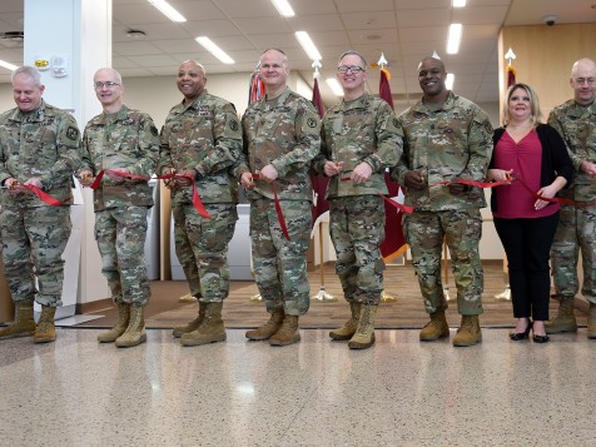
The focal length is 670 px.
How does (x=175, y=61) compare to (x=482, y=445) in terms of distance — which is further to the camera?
(x=175, y=61)

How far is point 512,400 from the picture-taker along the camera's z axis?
253 centimetres

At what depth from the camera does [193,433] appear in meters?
2.21

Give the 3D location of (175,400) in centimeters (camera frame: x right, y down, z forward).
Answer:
(-48, 69, 267)

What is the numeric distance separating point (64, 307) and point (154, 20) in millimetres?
5180

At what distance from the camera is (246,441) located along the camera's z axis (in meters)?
2.11

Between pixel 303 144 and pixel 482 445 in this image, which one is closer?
pixel 482 445

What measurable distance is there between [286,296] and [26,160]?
1.87 m

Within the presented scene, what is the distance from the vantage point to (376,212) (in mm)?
3745

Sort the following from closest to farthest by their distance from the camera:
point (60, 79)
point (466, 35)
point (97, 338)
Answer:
point (97, 338), point (60, 79), point (466, 35)

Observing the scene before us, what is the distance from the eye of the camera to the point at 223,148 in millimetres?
3814

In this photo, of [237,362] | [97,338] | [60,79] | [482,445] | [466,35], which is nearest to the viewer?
[482,445]

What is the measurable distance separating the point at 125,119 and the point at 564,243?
2.72 m

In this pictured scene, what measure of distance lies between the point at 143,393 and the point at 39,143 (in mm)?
2159

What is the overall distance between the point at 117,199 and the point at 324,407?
6.74ft

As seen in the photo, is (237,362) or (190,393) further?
(237,362)

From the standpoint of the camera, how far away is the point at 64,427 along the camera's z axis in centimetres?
234

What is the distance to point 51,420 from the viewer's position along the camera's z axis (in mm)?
2446

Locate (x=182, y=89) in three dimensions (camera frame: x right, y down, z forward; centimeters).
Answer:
(-68, -79, 399)

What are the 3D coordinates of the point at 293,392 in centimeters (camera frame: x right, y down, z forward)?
(-2, 69, 274)

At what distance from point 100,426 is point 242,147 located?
79.4 inches

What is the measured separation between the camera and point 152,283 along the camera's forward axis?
32.2 feet

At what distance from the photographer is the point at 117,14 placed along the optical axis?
29.5 ft
